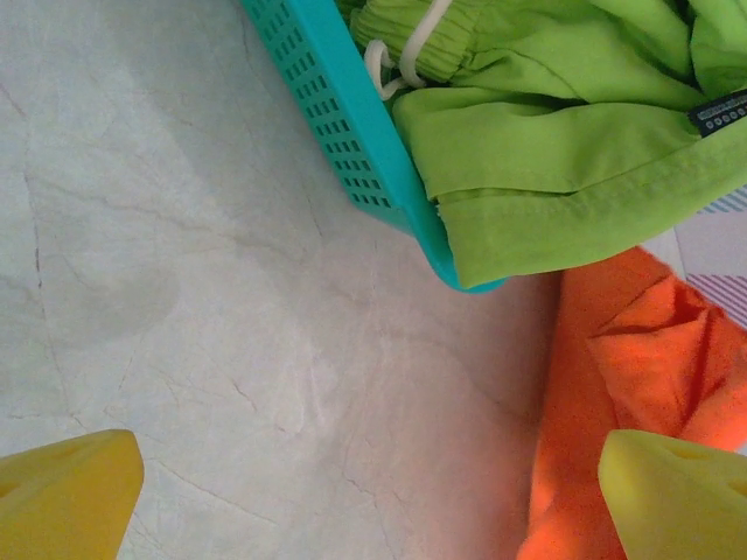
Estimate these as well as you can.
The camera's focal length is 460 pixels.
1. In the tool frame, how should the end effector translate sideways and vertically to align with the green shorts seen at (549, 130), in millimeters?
right 68 mm, up 48 mm
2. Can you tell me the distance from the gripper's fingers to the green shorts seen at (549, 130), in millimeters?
139 mm
